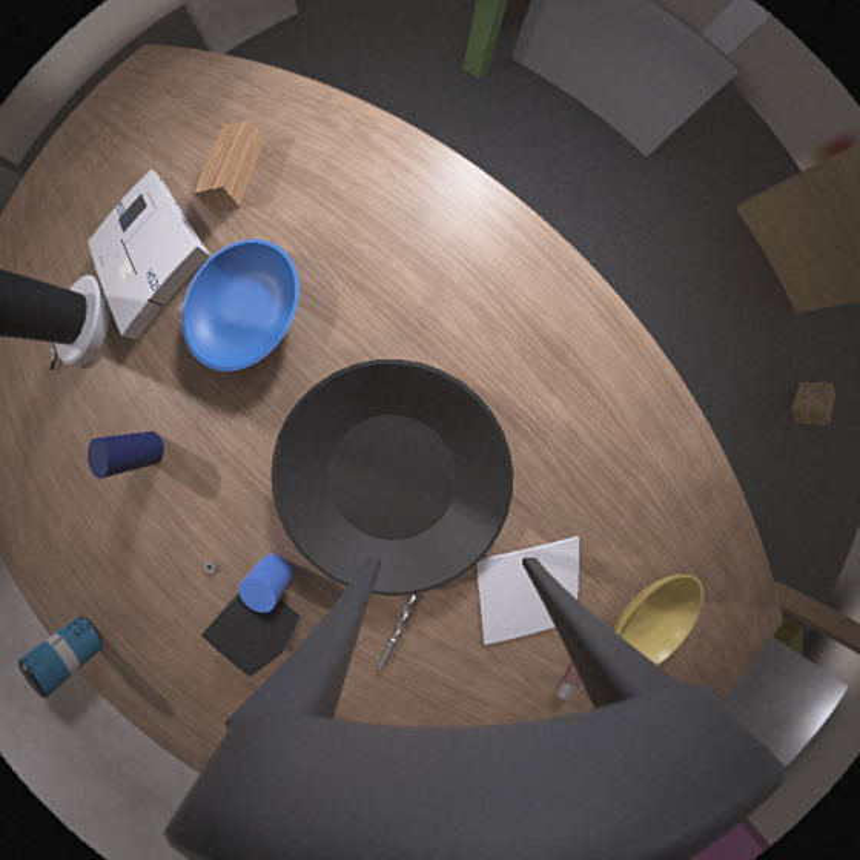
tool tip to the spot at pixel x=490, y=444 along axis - 71 millimeters
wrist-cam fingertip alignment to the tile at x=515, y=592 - right by 56 millimeters; down by 72 millimeters
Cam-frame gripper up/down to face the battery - down
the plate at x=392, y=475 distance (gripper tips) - 94 millimeters
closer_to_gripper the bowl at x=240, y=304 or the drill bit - the drill bit
